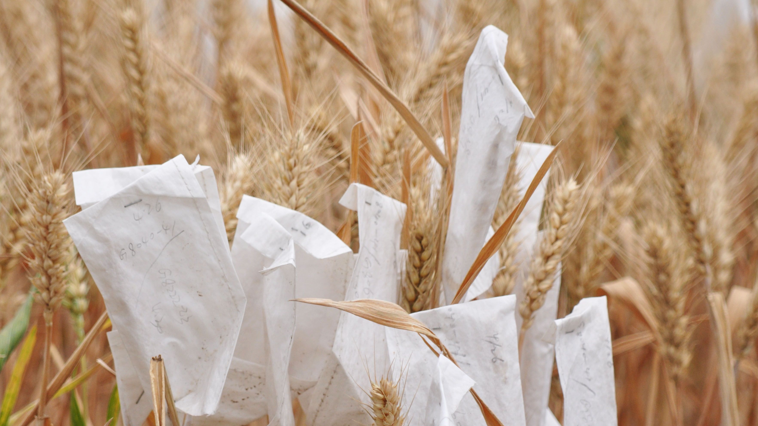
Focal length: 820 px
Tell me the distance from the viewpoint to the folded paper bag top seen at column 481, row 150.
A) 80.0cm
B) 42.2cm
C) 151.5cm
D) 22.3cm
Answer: B
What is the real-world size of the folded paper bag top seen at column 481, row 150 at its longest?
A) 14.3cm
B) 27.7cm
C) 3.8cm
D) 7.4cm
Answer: A
